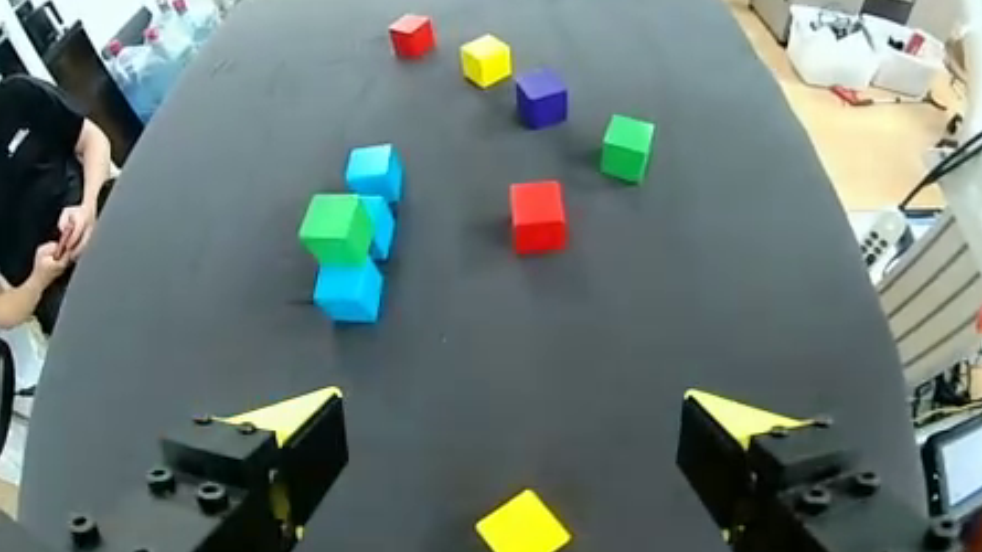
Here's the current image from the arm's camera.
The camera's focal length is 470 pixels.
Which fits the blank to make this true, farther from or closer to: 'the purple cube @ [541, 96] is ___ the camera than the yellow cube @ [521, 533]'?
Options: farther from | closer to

farther from

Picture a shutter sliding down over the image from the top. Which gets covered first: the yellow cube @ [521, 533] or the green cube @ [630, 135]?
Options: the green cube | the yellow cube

the green cube

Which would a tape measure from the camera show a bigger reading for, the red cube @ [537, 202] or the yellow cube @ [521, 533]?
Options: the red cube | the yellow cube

the red cube

